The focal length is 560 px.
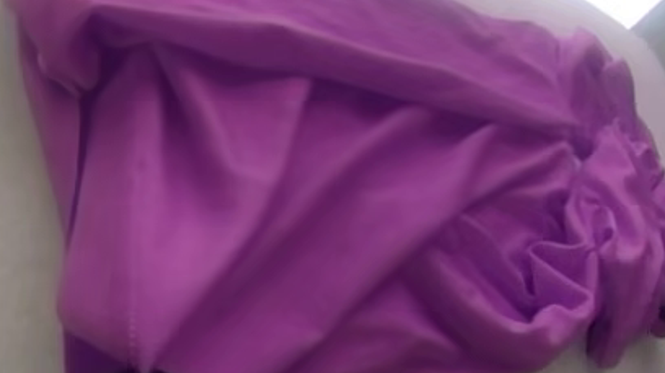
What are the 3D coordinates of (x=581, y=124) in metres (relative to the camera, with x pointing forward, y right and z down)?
(0.415, 0.202, -0.051)

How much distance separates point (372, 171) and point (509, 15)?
1.018 feet

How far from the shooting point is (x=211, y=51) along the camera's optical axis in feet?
0.759

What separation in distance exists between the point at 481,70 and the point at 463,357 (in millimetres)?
205

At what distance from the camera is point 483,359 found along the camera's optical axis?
24.8cm

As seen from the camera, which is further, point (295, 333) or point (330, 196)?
point (330, 196)

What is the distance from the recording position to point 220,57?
9.30 inches

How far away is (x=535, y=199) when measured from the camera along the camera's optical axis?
328 millimetres

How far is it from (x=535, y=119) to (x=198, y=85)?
0.787 ft

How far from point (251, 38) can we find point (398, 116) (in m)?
0.090

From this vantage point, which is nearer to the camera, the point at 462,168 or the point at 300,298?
the point at 300,298

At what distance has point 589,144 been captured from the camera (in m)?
0.402

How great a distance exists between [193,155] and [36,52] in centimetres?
7.8

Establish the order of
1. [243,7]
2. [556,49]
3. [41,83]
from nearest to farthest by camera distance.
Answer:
[41,83] → [243,7] → [556,49]

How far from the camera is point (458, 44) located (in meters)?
0.379

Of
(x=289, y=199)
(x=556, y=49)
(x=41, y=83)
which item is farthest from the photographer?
(x=556, y=49)

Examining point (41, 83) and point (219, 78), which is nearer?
point (41, 83)

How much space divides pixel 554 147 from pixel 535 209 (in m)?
0.065

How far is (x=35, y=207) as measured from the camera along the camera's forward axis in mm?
178

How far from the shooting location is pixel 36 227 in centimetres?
17.6

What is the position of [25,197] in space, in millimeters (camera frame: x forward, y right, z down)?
(178, -108, 3)

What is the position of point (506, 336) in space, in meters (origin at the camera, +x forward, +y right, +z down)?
(0.246, 0.083, 0.065)

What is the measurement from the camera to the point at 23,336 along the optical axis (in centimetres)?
15.6
